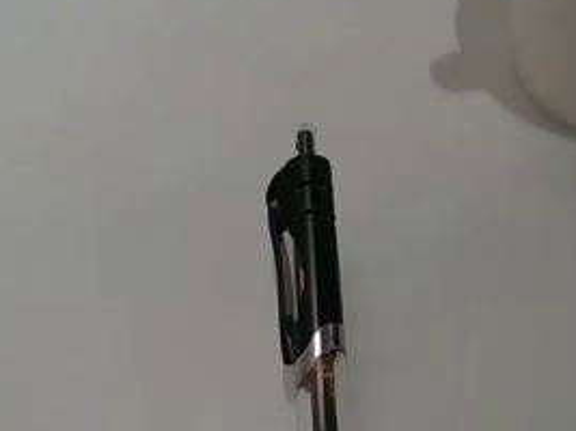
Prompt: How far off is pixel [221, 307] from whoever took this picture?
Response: 23cm

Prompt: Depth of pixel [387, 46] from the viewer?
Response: 27cm

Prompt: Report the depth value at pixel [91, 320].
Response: 23cm

